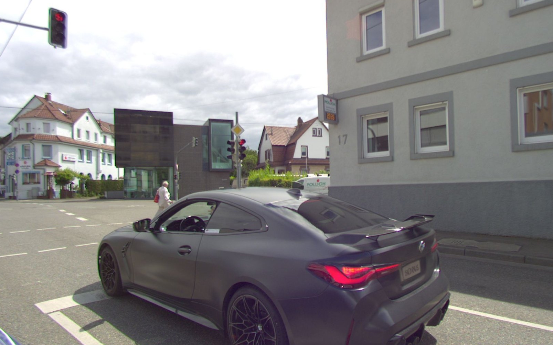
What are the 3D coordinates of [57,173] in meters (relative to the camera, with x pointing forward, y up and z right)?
(45.76, -0.17, -28.37)

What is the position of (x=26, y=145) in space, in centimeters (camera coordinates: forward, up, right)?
(4487, 331, -3160)

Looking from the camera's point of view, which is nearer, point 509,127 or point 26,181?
point 509,127

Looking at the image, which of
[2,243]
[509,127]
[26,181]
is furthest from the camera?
[26,181]

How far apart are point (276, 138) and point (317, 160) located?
22.2ft

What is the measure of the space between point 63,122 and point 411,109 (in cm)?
5082

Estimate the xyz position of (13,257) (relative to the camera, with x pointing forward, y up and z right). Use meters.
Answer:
(7.31, -1.71, -5.44)

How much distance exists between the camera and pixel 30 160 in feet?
147

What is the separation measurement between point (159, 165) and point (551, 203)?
37755 millimetres

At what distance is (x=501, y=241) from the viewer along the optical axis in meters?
7.56

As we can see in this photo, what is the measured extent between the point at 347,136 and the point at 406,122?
1.96 meters

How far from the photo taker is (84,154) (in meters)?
51.3

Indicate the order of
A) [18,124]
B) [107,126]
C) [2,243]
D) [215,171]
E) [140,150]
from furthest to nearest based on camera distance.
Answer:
[107,126] > [18,124] > [215,171] > [140,150] > [2,243]

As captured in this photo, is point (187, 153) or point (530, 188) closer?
point (530, 188)

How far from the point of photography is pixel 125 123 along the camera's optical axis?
38.6 meters

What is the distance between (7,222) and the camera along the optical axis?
1379 centimetres

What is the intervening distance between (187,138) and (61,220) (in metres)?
27.7

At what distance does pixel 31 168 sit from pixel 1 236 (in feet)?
136

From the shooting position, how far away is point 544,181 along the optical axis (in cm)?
731

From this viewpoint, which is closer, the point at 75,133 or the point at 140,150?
the point at 140,150

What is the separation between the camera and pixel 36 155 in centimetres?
4484

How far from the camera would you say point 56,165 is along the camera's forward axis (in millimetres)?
46142

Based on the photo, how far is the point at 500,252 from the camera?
7762 mm
